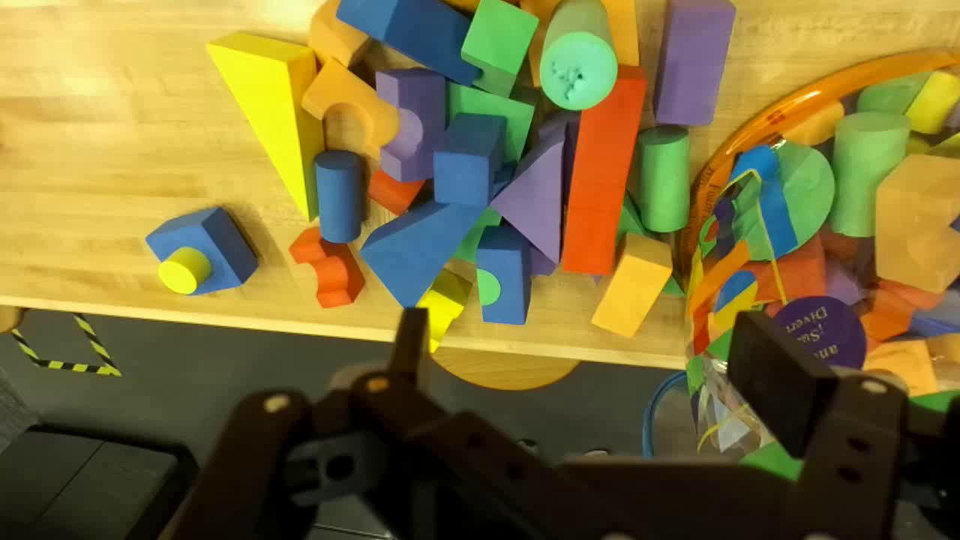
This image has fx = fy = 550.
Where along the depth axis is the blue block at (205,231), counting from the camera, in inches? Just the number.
20.7
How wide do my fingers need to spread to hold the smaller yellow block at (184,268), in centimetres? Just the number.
4.9
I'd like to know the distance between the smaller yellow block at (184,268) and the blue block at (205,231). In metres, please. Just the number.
0.041
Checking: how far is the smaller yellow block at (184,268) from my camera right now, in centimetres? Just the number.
52.6
